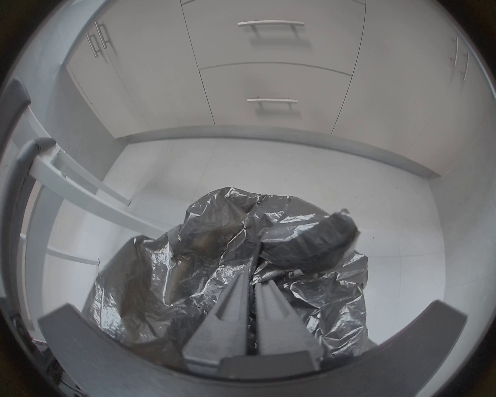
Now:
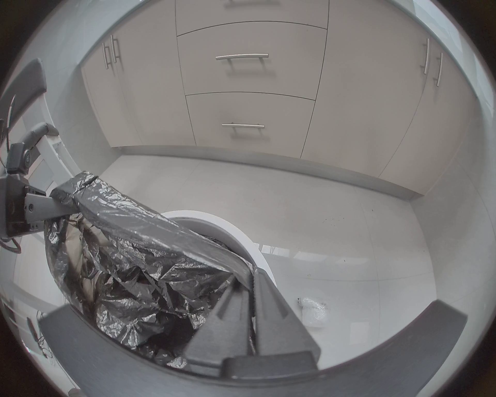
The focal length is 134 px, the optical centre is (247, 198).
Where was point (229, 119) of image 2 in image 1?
[254, 93]
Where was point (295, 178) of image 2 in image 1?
[323, 153]
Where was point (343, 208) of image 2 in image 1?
[370, 185]
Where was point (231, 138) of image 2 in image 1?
[256, 114]
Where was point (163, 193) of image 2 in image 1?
[186, 180]
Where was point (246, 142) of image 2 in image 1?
[273, 118]
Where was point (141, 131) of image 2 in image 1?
[148, 116]
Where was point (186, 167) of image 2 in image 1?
[204, 149]
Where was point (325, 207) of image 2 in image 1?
[354, 184]
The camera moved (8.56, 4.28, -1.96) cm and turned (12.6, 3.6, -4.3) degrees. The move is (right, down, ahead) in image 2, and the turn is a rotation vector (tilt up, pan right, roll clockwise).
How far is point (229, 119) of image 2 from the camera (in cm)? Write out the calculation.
Same point in image 1: (254, 93)
Lens distortion: too large to triangulate
Estimated depth ~ 44.6 cm
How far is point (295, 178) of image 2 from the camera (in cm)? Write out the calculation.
Same point in image 1: (323, 153)
Lens distortion: too large to triangulate
Estimated depth ~ 59.3 cm
